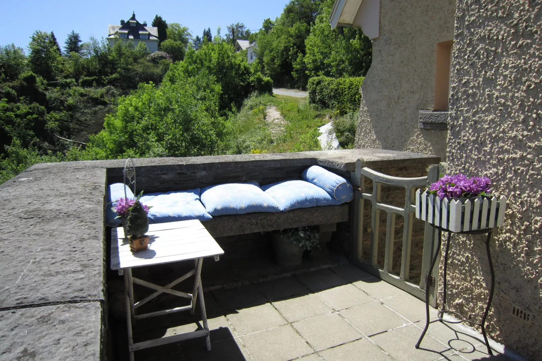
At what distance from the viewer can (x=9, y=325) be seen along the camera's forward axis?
1.14m

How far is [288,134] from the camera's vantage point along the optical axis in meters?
15.3

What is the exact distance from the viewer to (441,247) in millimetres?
3057

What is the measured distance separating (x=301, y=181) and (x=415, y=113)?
281 centimetres

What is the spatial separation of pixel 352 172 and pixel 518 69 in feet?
6.21

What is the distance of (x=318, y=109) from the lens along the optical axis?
18.3 meters

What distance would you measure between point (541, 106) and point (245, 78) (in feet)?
87.5

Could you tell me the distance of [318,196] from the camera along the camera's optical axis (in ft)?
12.7

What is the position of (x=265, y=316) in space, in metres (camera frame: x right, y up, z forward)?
(-0.05, -1.13, 3.14)

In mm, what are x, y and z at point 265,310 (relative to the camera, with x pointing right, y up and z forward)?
(-45, -1115, 3225)

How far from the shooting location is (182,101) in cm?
1174

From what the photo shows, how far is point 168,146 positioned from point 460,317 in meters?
9.53

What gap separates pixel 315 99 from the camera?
62.4 ft

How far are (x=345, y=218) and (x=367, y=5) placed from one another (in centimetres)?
461

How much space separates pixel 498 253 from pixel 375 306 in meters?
1.14

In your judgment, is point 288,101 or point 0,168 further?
point 0,168

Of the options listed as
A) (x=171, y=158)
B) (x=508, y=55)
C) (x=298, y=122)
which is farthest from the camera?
(x=298, y=122)

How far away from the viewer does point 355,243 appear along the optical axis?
13.3ft

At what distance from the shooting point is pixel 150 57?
2274 inches

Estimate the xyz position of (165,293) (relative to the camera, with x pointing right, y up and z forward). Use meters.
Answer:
(-0.92, -0.99, 3.32)

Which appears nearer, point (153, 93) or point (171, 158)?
point (171, 158)

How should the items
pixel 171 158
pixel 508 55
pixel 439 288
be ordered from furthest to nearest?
pixel 171 158 > pixel 439 288 > pixel 508 55
